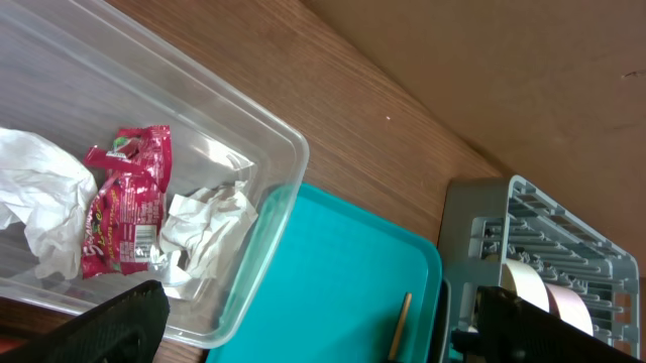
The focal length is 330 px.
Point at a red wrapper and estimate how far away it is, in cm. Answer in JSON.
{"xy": [126, 215], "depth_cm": 28.6}
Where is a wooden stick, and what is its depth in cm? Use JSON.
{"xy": [409, 295], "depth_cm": 46.9}
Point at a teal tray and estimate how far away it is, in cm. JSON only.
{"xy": [353, 261], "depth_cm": 42.9}
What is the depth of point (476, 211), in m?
0.49
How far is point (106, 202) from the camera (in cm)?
26.8
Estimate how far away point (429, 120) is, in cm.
54.5
